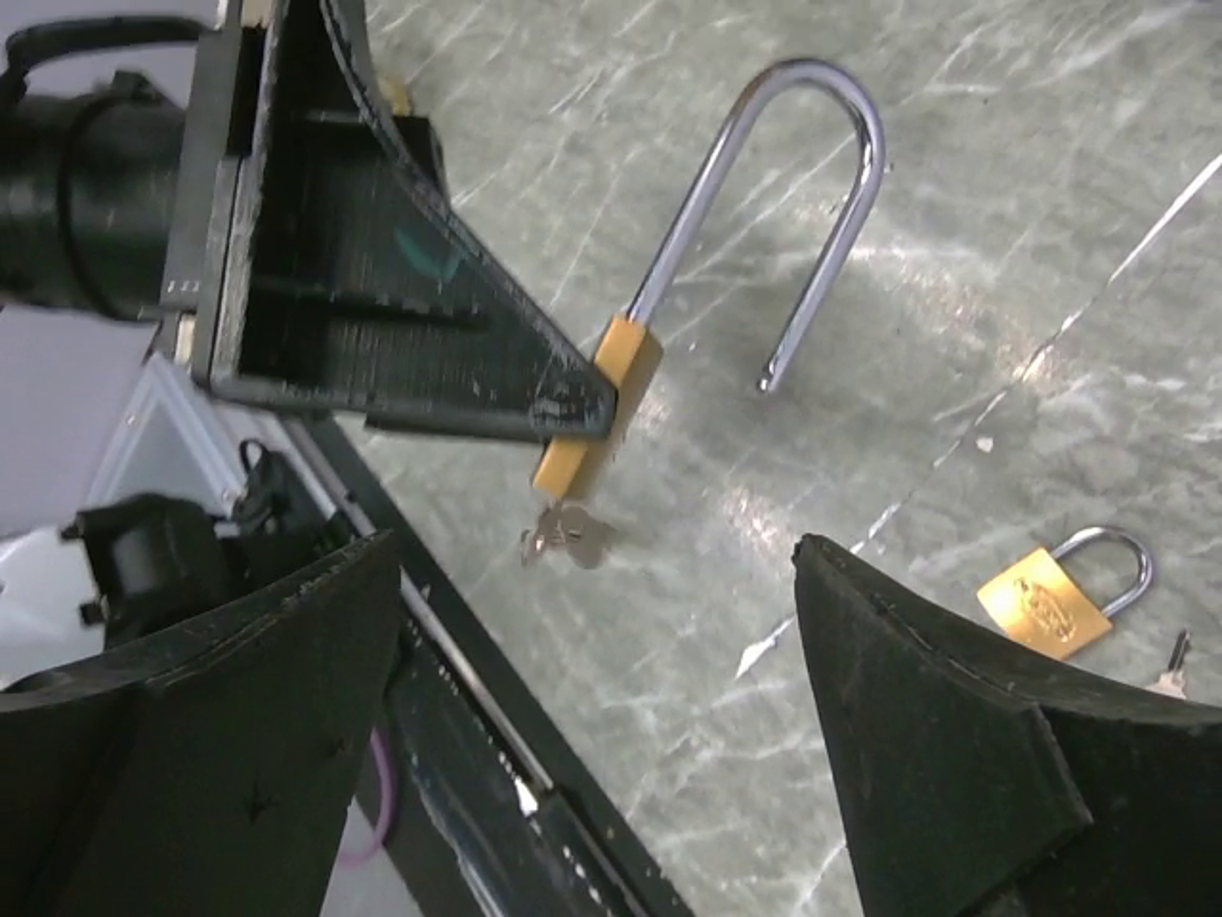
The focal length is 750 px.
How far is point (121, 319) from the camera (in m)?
0.20
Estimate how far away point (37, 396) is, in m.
0.61
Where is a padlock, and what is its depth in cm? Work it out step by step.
Location: (1041, 610)
Endpoints: (1046, 549), (1103, 632)
Size in pixels = sqrt((1103 - 1046)**2 + (632 - 549)**2) = 101 px
Real size ~ 3.5 cm
Depth = focal length * real size / size in pixels = 750 * 3.5 / 101 = 26.0 cm
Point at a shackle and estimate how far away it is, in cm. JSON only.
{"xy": [1096, 533], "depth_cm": 27.7}
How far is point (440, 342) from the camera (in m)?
0.17
